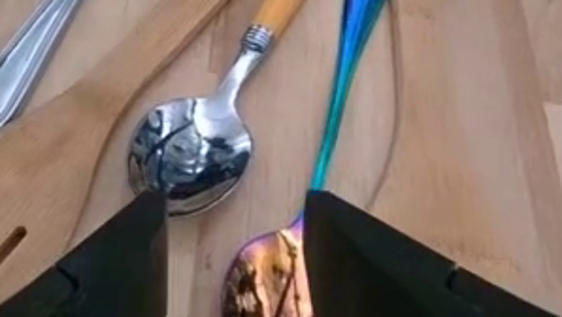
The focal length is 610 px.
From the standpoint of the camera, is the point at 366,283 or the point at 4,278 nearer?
the point at 366,283

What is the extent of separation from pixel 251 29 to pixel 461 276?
18.5 cm

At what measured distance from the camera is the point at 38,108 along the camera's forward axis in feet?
0.681

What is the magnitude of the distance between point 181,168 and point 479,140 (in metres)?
0.127

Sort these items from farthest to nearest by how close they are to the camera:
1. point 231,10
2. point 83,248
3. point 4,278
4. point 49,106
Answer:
1. point 231,10
2. point 49,106
3. point 4,278
4. point 83,248

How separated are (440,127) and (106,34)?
0.137 m

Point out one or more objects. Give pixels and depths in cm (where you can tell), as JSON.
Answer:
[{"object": "orange-handled spoon", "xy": [217, 121], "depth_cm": 21.8}, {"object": "rainbow spoon", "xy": [293, 251]}]

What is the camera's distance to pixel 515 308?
2.77 inches

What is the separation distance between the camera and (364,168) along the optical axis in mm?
238

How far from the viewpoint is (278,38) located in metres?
0.253

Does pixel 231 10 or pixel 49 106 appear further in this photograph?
pixel 231 10

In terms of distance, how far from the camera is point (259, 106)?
0.784ft

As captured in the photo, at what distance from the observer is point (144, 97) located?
0.746 ft

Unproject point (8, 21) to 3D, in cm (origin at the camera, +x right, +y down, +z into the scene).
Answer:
(-11.0, -5.5, 22.9)

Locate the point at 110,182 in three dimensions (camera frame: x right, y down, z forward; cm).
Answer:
(-6.0, 0.8, 20.8)

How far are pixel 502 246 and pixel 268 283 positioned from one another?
0.301 ft

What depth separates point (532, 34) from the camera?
29.3 cm

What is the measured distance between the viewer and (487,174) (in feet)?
0.821
